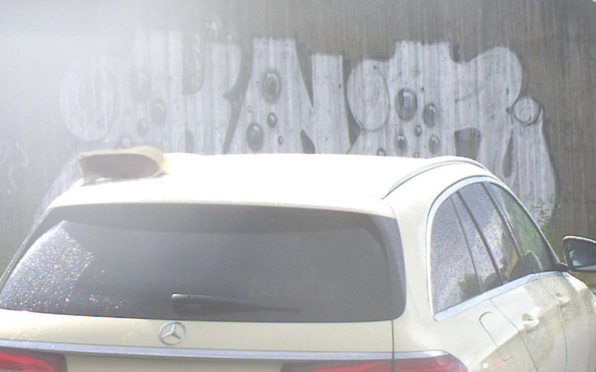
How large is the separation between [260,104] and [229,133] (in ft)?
1.50

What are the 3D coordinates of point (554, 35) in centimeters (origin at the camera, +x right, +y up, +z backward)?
(260, 152, -2105)

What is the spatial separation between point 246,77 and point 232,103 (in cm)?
30

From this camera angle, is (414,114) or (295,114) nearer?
(295,114)

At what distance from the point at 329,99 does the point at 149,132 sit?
2.47 meters

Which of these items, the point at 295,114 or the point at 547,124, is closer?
the point at 295,114

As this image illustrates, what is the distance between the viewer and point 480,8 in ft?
66.6

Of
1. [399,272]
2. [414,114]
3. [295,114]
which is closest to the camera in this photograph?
[399,272]

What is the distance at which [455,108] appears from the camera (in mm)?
20009

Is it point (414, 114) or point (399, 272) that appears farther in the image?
point (414, 114)

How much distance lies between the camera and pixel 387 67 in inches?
759

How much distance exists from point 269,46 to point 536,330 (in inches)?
443

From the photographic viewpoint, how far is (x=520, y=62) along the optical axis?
20.7 metres

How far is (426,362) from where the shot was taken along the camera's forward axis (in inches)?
229

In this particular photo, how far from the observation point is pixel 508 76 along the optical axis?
67.4ft

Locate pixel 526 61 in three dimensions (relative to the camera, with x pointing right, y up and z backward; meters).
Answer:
(2.28, 1.24, -20.66)

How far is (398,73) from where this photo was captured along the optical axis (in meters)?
19.5

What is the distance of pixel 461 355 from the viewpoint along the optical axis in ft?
19.8

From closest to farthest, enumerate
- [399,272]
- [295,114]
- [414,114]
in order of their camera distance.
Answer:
[399,272]
[295,114]
[414,114]

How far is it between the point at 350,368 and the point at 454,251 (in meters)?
0.74

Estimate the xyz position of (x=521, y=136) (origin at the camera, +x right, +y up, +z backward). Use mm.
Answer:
(2226, 486, -20619)

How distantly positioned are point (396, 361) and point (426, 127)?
45.6 feet

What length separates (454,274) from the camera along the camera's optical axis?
6.43 m
